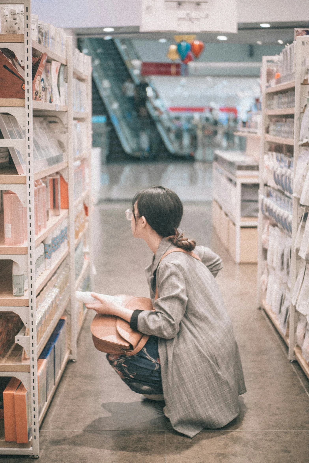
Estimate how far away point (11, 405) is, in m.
2.420
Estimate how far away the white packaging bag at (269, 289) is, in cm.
428.5
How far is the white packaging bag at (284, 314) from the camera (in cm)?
379.5
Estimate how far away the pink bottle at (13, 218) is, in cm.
231.4
